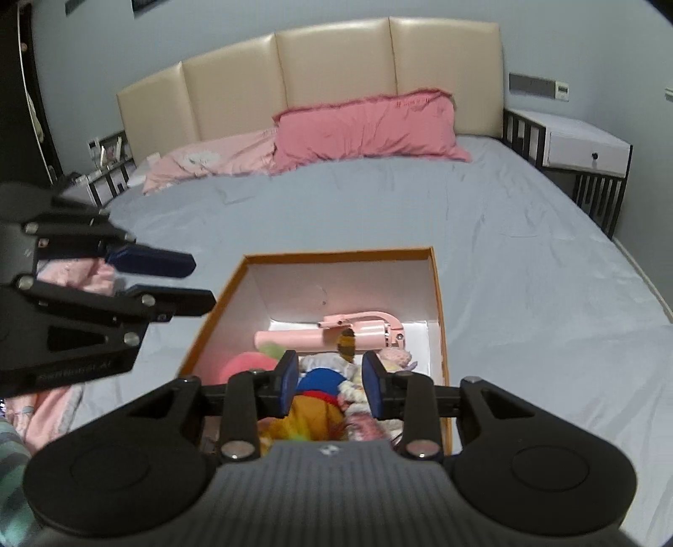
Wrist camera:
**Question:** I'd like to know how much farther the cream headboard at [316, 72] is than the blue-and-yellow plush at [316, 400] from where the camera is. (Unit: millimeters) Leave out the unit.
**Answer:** 798

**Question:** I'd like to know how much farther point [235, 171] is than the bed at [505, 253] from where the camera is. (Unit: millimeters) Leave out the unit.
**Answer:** 553

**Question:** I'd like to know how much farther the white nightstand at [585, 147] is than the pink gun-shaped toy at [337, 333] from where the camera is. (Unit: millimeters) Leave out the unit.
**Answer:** 412

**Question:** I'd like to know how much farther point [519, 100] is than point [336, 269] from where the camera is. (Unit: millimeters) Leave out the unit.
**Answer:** 645

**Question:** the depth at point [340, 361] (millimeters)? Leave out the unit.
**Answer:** 288

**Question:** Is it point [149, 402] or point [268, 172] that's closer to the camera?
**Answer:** point [149, 402]

